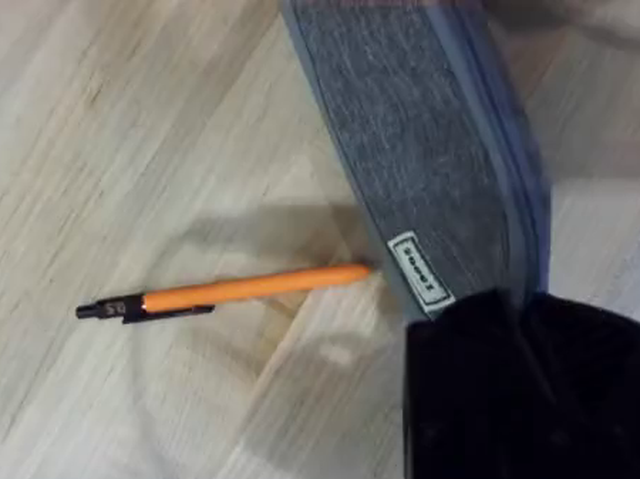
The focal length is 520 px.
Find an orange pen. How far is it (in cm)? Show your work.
Position in the image: (187, 300)
Opposite edges: (77, 316), (367, 275)
Span in pixels = √((367 − 77)² + (316 − 275)²) = 293 px
Actual span ≈ 14.5 cm
Distance = focal length × actual span / span in pixels = 520 × 14.5 / 293 = 25.7 cm
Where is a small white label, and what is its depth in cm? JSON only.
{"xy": [433, 293], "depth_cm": 23.5}
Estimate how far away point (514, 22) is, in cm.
28.4
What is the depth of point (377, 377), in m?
0.273
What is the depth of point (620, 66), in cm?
28.7
